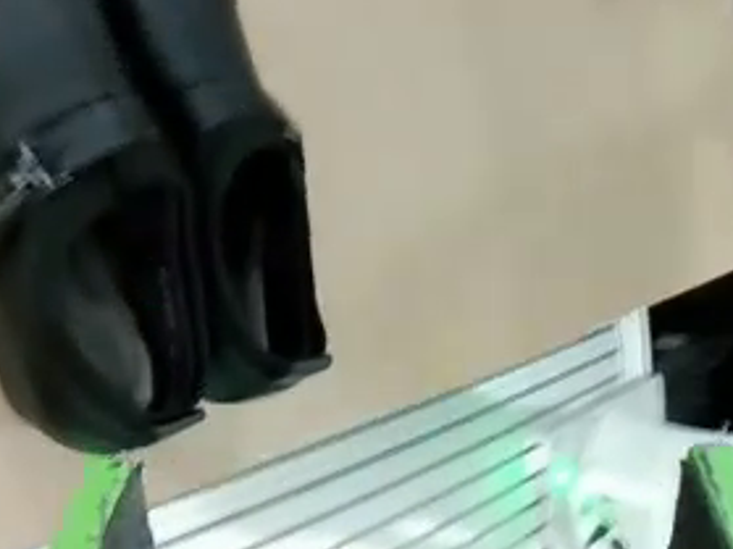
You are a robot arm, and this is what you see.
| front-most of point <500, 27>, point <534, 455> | point <500, 27> |
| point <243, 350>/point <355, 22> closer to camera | point <243, 350> |
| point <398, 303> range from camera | 59.9 centimeters |
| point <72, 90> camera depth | 36.3 centimeters |
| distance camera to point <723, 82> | 95.0 centimeters |
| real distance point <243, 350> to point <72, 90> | 13.1 centimeters |
